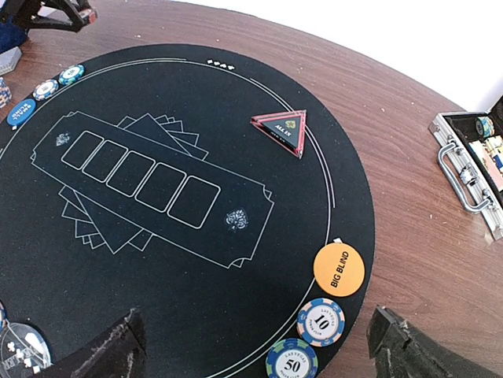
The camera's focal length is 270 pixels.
> How much should the end effector move right or left, up or down, and forward or back to get to the red triangle marker at column 285, row 127? Reply in plain English.
Reaching the red triangle marker at column 285, row 127 means the fingers travel 31 mm right, 31 mm up and 226 mm forward.
> From the TCP, which is closer: the orange disc at column 339, row 267 or the blue-white chip at column 320, row 319? Reply in plain English.
If you compare the orange disc at column 339, row 267 and the blue-white chip at column 320, row 319, the one nearest the gripper jaws is the blue-white chip.
